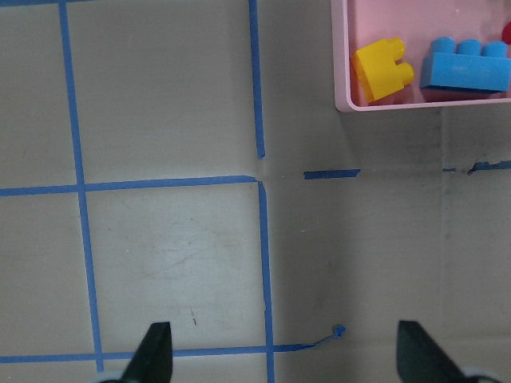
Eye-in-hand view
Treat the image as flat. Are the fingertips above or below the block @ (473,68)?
below
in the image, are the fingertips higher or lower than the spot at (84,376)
higher
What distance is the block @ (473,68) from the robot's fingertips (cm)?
around 42 cm
